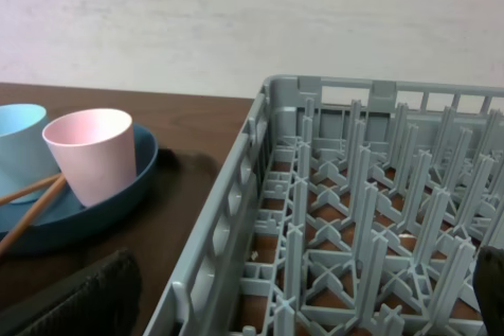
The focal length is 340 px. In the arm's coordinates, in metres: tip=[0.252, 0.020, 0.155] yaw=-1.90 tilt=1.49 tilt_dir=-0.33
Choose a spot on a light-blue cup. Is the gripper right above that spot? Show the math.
Light-blue cup: at (7, 154)
Where the gripper would land: below the image
Offset right in the image ~ -0.267 m
Offset up in the image ~ 0.205 m
Image right, in the arm's axes = (cos(yaw), sin(yaw)) = (cos(-1.90), sin(-1.90)) = (-0.323, -0.946)
Image up, in the arm's axes = (-sin(yaw), cos(yaw)) = (0.946, -0.323)
Move = offset right * image right + offset up * image up = -0.267 * (-0.323, -0.946) + 0.205 * (0.946, -0.323) = (0.280, 0.186) m
Goal = tip + move = (0.252, 0.020) + (0.280, 0.186) = (0.532, 0.206) m
Distance to move = sqrt(0.280**2 + 0.186**2) = 0.336 m
Lined up (within 0.02 m)? 0.336 >= 0.02, so no
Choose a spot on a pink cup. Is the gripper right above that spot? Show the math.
Pink cup: at (102, 158)
Where the gripper would land: below the image
Offset right in the image ~ -0.178 m
Offset up in the image ~ 0.200 m
Image right, in the arm's axes = (cos(yaw), sin(yaw)) = (cos(-1.90), sin(-1.90)) = (-0.323, -0.946)
Image up, in the arm's axes = (-sin(yaw), cos(yaw)) = (0.946, -0.323)
Move = offset right * image right + offset up * image up = -0.178 * (-0.323, -0.946) + 0.200 * (0.946, -0.323) = (0.247, 0.104) m
Goal = tip + move = (0.252, 0.020) + (0.247, 0.104) = (0.499, 0.124) m
Distance to move = sqrt(0.247**2 + 0.104**2) = 0.268 m
Lined up (within 0.02 m)? 0.268 >= 0.02, so no
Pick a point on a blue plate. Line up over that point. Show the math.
Blue plate: at (68, 222)
Where the gripper would land: below the image
Offset right in the image ~ -0.188 m
Offset up in the image ~ 0.149 m
Image right, in the arm's axes = (cos(yaw), sin(yaw)) = (cos(-1.90), sin(-1.90)) = (-0.323, -0.946)
Image up, in the arm's axes = (-sin(yaw), cos(yaw)) = (0.946, -0.323)
Move = offset right * image right + offset up * image up = -0.188 * (-0.323, -0.946) + 0.149 * (0.946, -0.323) = (0.202, 0.130) m
Goal = tip + move = (0.252, 0.020) + (0.202, 0.130) = (0.454, 0.150) m
Distance to move = sqrt(0.202**2 + 0.130**2) = 0.240 m
Lined up already (within 0.02 m)? 0.240 >= 0.02, so no
